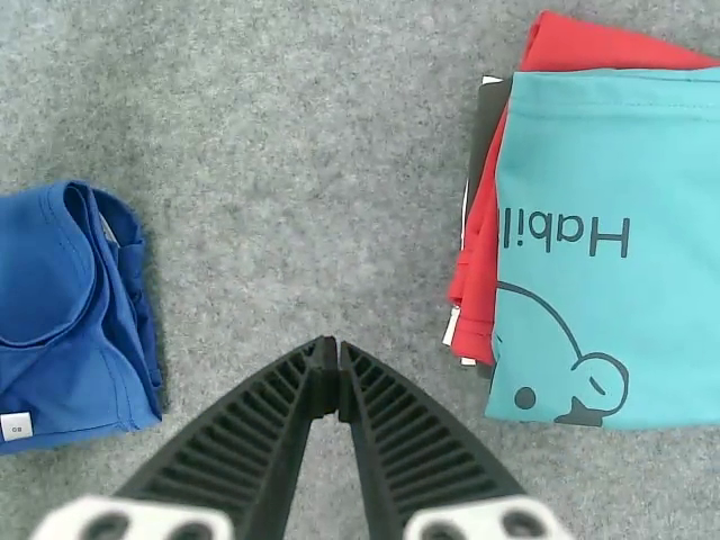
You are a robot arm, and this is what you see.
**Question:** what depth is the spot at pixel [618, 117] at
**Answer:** 226 millimetres.

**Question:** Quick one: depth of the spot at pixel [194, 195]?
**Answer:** 308 millimetres.

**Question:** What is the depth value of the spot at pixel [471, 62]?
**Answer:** 311 millimetres.

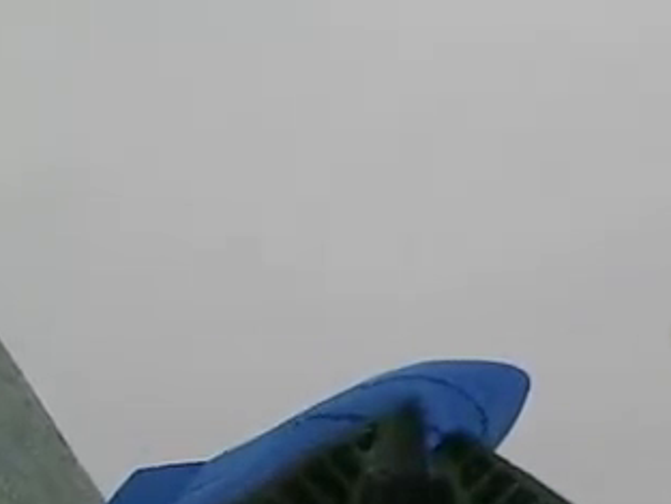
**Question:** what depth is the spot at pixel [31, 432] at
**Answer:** 589 millimetres.

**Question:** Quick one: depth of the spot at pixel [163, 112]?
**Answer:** 580 millimetres.

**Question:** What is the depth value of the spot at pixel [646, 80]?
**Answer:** 469 millimetres.

